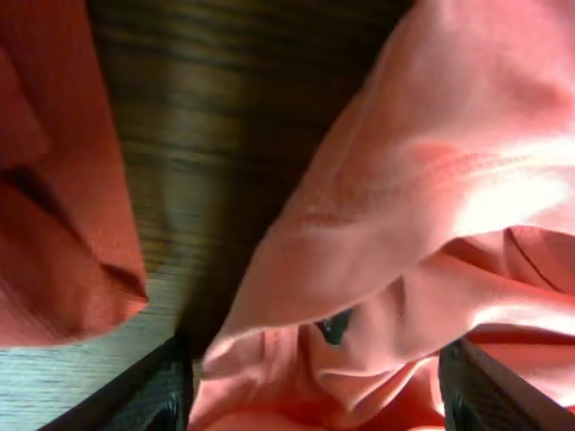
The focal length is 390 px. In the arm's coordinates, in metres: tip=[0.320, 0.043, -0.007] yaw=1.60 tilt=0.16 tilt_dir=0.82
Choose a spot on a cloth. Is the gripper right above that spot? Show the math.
Cloth: pixel (507, 162)
Going straight down, the gripper lands at: (314, 352)
Gap right in the image: about 0.032 m
Gap up in the image: about 0.052 m
Image right, in the arm's axes = (cos(yaw), sin(yaw)) = (cos(1.60), sin(1.60)) = (-0.029, 1.000)
Image up, in the arm's axes = (-sin(yaw), cos(yaw)) = (-1.000, -0.029)
Move = gap right * image right + gap up * image up = 0.032 * (-0.029, 1.000) + 0.052 * (-1.000, -0.029) = (-0.053, 0.030) m
Target = tip + move = (0.320, 0.043) + (-0.053, 0.030) = (0.267, 0.073) m
Distance to move = sqrt((-0.053)^2 + 0.030^2) = 0.061 m
Lined up (within 0.02 m)? 0.061 >= 0.02, so no
